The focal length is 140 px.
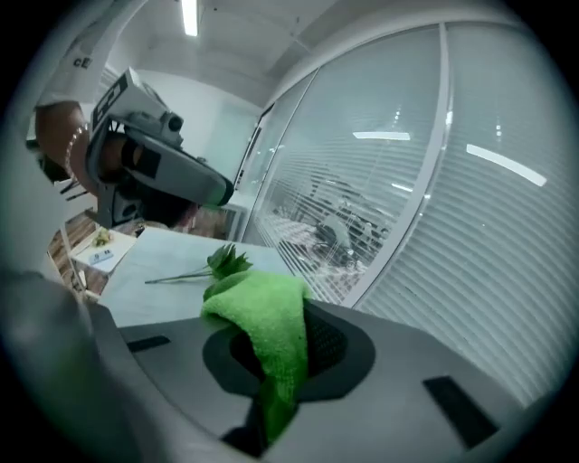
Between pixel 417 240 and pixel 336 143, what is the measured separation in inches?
20.17

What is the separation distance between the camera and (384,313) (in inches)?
11.26

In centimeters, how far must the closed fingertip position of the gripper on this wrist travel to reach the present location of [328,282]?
37.9

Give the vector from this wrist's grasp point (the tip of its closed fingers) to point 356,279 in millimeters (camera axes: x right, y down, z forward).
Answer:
(193, 84, 252)

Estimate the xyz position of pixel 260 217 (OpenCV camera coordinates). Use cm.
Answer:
(-25.5, -11.6, 107.1)

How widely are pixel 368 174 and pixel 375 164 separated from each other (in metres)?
0.044

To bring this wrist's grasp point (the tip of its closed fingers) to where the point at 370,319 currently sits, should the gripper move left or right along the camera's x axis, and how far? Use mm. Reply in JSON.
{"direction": "right", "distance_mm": 50}

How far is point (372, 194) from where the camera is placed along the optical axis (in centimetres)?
37.3

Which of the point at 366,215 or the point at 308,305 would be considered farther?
the point at 366,215

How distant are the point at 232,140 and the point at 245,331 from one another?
129.12 inches

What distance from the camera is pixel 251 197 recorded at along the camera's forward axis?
1328mm

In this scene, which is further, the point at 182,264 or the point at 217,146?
the point at 217,146

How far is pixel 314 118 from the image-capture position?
28.02 inches

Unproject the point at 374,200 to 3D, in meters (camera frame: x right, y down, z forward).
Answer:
(0.245, -0.094, 0.363)

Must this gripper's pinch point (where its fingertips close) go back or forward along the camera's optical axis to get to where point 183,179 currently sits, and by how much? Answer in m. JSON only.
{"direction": "back", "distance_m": 0.029}

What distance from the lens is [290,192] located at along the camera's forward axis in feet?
2.545

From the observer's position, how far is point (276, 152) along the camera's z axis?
3.523ft

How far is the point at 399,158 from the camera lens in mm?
309

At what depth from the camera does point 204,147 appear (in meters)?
2.222

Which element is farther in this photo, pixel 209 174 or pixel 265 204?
pixel 265 204

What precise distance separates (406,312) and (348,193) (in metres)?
0.398

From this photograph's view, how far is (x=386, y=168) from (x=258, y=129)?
3.045 meters

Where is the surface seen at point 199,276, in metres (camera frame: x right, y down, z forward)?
(-0.270, 0.129, 0.345)

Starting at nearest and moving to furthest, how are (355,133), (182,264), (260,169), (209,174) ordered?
(209,174) → (182,264) → (355,133) → (260,169)

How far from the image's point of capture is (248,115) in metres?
2.270

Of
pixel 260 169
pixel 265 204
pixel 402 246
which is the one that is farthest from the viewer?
pixel 260 169

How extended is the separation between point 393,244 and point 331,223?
0.235 metres
